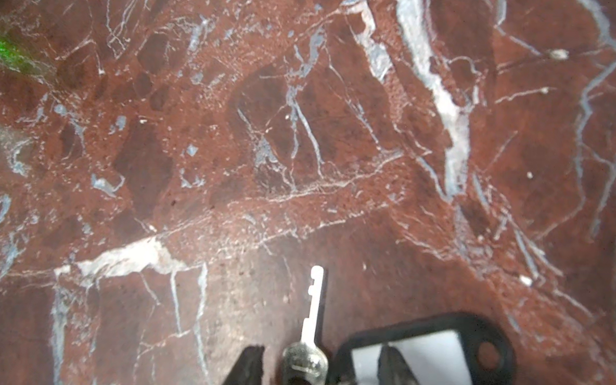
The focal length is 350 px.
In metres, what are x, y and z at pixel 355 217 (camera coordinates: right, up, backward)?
(0.015, -0.007, -0.114)

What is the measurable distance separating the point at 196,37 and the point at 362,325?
0.411ft

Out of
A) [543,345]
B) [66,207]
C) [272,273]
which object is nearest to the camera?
[543,345]

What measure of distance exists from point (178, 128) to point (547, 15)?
13.9 cm

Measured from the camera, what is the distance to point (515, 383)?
0.309 feet

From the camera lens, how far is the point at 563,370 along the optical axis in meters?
0.09

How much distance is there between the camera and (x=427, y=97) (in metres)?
0.12

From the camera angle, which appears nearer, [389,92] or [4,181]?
[389,92]

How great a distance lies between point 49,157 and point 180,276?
8.3 cm

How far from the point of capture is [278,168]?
0.12 meters

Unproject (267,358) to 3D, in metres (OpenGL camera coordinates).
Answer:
(-0.012, -0.047, -0.112)

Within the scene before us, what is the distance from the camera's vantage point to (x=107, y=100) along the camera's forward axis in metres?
0.15

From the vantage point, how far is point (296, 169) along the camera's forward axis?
0.12 m

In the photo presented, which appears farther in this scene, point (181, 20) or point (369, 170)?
point (181, 20)

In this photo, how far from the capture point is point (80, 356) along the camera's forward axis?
0.13 m

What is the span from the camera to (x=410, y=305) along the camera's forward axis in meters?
0.10

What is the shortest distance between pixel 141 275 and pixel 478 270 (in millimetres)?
112
